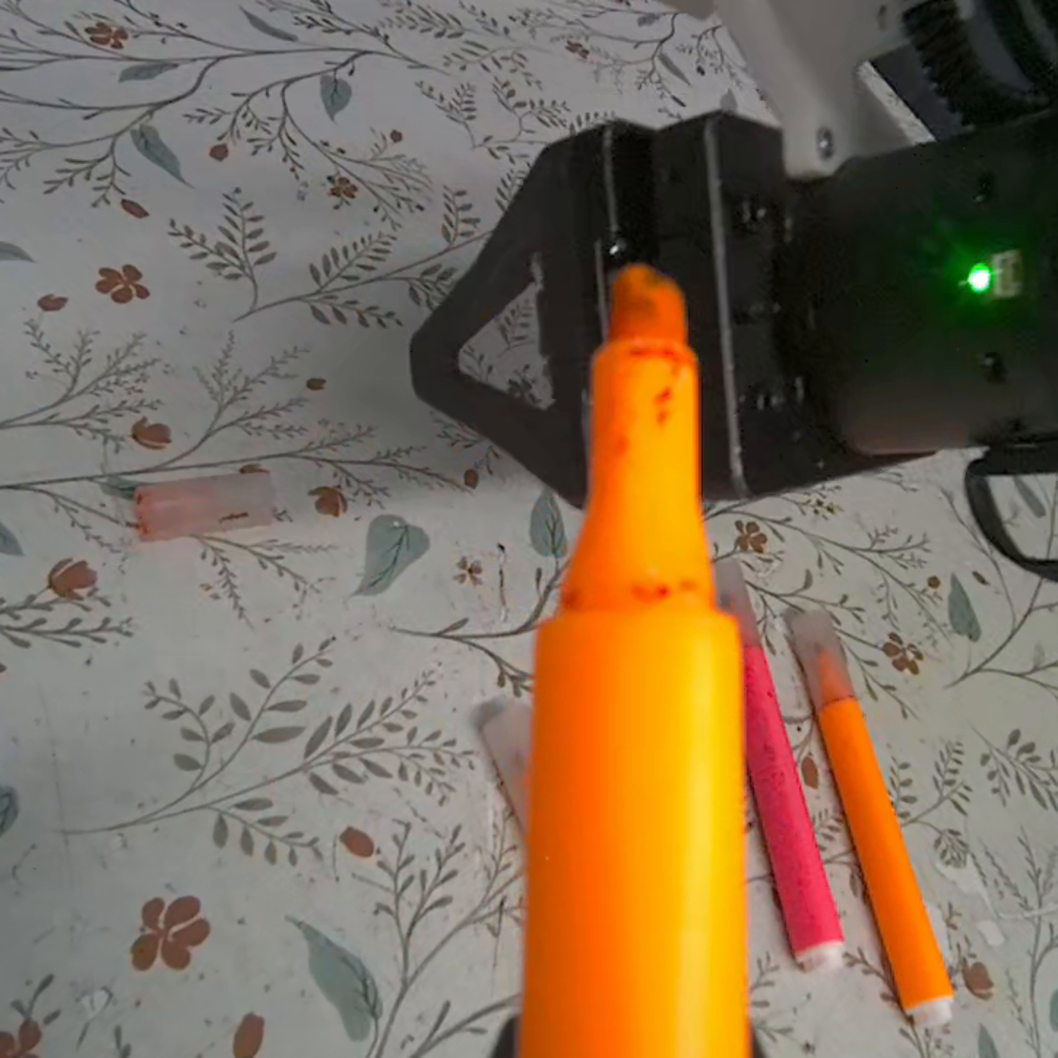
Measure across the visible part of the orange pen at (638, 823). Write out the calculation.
Real span ≈ 1.5 cm
Opposite edges: (528, 823), (744, 823)
Span in the image = 744 − 528 = 216 px
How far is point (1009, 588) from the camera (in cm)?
45.5
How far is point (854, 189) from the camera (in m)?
0.19
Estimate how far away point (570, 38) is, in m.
0.57
